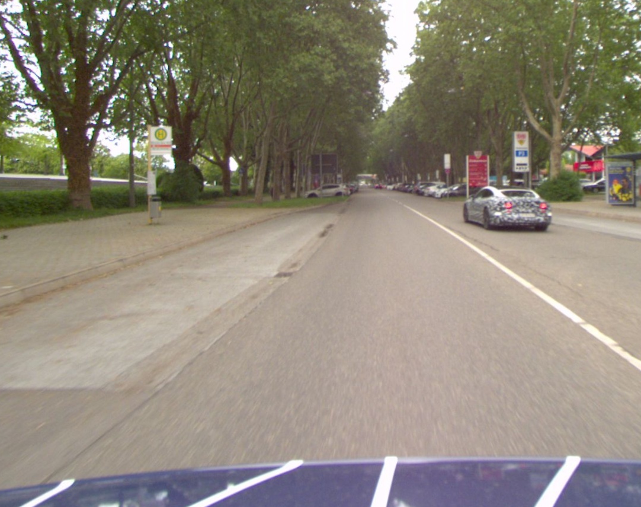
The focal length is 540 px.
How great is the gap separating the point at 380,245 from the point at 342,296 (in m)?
6.20

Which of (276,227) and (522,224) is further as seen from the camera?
(276,227)

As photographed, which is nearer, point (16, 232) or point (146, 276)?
point (146, 276)

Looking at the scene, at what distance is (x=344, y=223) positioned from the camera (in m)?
22.6

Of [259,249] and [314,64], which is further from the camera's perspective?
[314,64]

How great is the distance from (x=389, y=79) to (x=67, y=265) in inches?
1284

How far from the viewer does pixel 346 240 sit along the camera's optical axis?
639 inches

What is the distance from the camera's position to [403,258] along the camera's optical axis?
11.8 metres

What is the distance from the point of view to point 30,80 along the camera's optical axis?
2602 centimetres

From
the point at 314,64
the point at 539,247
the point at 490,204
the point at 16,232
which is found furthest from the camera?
the point at 314,64

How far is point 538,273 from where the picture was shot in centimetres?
854

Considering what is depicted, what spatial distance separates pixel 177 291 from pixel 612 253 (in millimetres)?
8627

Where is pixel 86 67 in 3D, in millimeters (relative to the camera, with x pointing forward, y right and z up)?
(26180, -10752, 8838)

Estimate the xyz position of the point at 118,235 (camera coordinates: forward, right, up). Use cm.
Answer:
(1709, -584, 66)

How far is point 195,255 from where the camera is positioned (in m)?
13.7

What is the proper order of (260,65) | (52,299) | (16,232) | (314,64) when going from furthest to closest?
(260,65), (314,64), (16,232), (52,299)

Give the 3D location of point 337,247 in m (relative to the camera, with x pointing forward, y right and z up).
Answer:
(14.51, 0.55, 0.20)

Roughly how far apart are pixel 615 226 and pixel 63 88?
81.5 feet

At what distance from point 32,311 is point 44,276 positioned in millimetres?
1961

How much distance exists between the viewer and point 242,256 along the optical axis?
526 inches

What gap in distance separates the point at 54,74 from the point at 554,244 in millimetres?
24315

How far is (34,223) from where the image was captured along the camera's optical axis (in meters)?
21.7

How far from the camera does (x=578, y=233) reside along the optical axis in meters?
14.9
